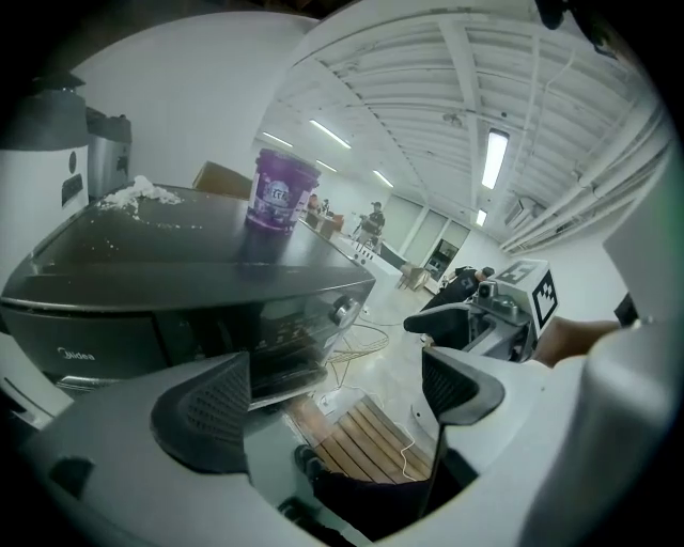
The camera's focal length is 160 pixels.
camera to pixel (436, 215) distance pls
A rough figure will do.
Its depth is about 180 inches.
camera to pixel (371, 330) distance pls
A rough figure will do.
Its depth is about 80 inches.
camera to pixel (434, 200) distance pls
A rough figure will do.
Its depth is about 164 inches.
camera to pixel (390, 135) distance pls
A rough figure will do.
Its depth is about 92 inches.
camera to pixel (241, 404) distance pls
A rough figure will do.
Its depth is about 3 inches.
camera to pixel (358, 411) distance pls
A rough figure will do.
Its depth is about 38 inches.
